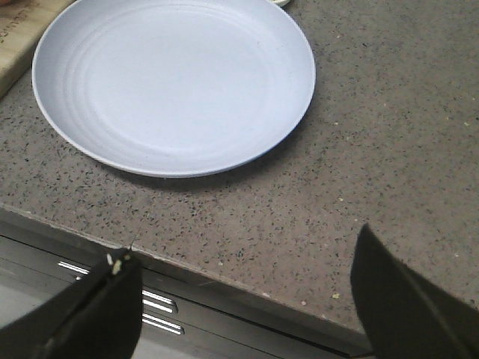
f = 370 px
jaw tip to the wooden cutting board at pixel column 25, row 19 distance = 337 millimeters
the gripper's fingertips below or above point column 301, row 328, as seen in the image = above
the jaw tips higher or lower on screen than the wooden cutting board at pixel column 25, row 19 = lower
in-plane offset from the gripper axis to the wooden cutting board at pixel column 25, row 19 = 195 millimeters left, then 82 millimeters up
